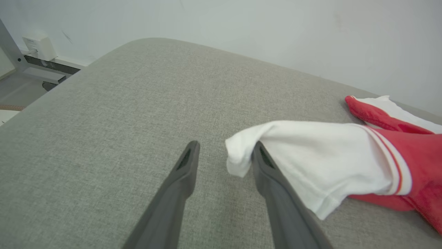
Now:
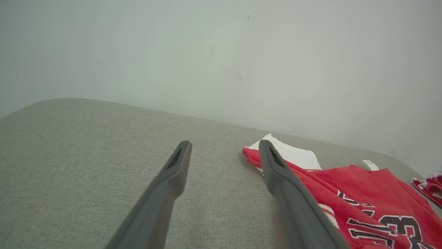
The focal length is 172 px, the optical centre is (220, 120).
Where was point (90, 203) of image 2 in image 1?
[218, 138]
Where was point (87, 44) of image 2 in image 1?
out of view
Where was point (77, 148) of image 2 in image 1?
[189, 84]
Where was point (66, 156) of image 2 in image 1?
[181, 90]
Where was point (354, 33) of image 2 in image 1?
out of view
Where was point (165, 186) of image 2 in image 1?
on the gripper
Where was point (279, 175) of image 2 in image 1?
on the gripper
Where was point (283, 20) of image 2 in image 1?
out of view
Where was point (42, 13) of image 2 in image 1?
out of view
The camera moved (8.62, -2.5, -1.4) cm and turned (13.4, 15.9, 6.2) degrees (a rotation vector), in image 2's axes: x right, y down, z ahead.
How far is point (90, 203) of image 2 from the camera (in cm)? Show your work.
Match in image 1: (218, 138)
Lens distortion: small
Without the rotation = (218, 138) rotated by (-13.4, -15.9, -6.2) degrees = (172, 185)
Disparity in x = 172 - 90 = 82 px
Pixels from centre = 172 - 220 = -48 px
Depth = (focal length * move right - pixels from centre * move ahead) / disparity = (172 * 8.62 - (-48) * (-1.4)) / 82 = (1482.64 - 67.2) / 82 = 1415.44 / 82 = 17.3 cm
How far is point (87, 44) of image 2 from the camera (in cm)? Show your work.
Match in image 1: out of view, so can't triangulate
Depth by eye ≈ 45.6 cm
